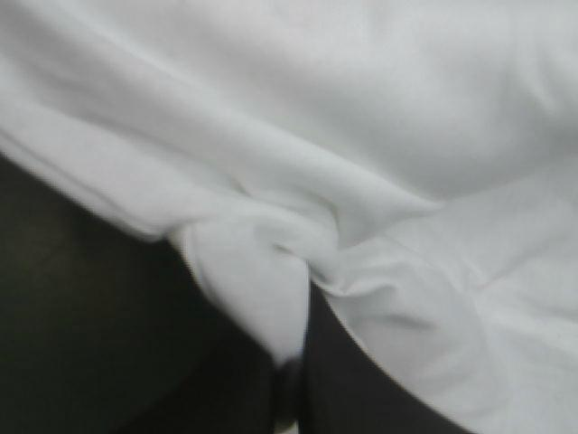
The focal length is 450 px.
Query: Distance of the spot at pixel [225, 403] relative to the spot at pixel [180, 391]? In cm, please.
Result: Roughly 0.8 cm.
Query: How far away does the spot at pixel [244, 388] sit from the point where this was shot? In cm, please.
Result: Roughly 7.0 cm.
Query: depth of the spot at pixel [225, 403]
In cm, please.
Result: Roughly 6.5 cm.
Query: Less than 3.4 cm between the lens and the spot at pixel [180, 391]?
Result: No.
Query: camera to the spot at pixel [314, 346] distance pls
In cm, please.
Result: Roughly 8.4 cm.
Query: quick q: the spot at pixel [193, 407] under 8.9 cm from the cam?
Result: Yes.
